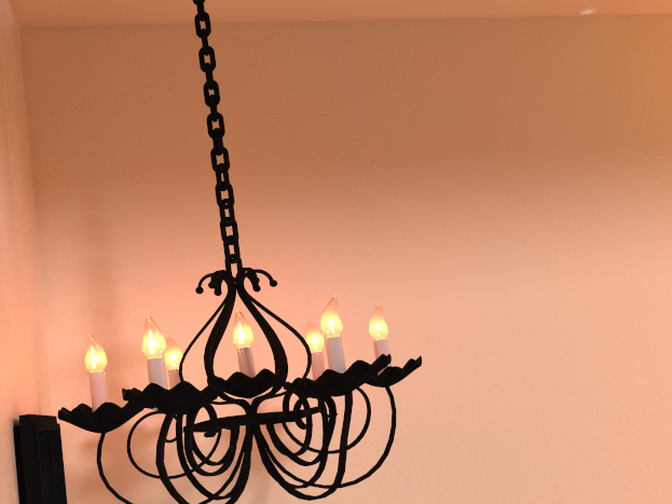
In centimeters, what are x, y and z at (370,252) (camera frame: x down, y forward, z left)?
(0, 220, -8)

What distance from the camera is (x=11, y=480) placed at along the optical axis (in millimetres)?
1287

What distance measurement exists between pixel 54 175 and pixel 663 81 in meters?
1.53

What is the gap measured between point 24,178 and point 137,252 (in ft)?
0.96

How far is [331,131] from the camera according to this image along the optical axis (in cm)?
225

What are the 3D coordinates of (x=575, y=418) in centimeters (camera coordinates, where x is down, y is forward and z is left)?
(39, 222, -56)

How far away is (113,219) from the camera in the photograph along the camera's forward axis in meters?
2.10

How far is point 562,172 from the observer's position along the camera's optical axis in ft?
7.68

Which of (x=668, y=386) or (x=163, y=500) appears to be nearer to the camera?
(x=163, y=500)

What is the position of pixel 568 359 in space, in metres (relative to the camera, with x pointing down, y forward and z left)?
(0.26, 2.24, -0.55)

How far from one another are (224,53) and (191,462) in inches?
43.0

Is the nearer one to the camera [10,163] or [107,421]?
[107,421]

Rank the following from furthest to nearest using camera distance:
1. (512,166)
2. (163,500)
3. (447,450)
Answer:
(512,166), (447,450), (163,500)

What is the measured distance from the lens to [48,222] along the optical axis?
207 centimetres

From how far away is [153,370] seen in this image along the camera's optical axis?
56.7 inches

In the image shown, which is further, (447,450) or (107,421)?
(447,450)

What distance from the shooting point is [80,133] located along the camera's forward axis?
2.13 meters

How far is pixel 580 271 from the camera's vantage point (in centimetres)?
229

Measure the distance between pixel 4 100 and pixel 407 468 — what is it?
1.13 metres

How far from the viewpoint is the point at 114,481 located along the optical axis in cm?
200

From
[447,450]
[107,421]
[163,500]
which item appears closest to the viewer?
[107,421]

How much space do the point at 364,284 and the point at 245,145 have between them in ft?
1.37

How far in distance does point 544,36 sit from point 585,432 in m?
1.00
